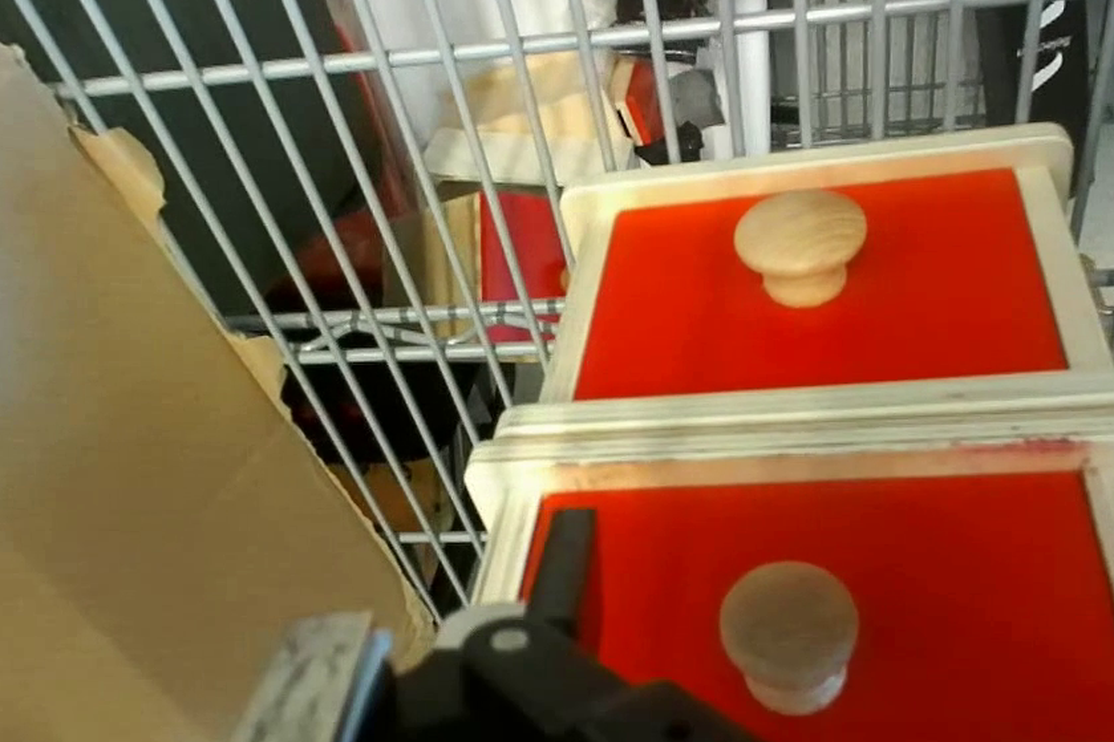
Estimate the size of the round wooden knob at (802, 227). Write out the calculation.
Real size ~ 2.9 cm
Edges: (771, 295), (820, 191)
Apparent size = sqrt((820 - 771)**2 + (295 - 191)**2) = 115 px
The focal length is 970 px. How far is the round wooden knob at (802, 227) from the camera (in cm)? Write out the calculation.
Depth = focal length * real size / apparent size = 970 * 2.9 / 115 = 24.5 cm
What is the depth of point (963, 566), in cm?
18.9
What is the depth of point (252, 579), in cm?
38.9
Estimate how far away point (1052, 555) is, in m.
0.187
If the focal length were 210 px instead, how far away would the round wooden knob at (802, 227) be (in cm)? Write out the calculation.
Depth = focal length * real size / apparent size = 210 * 2.9 / 115 = 5.3 cm
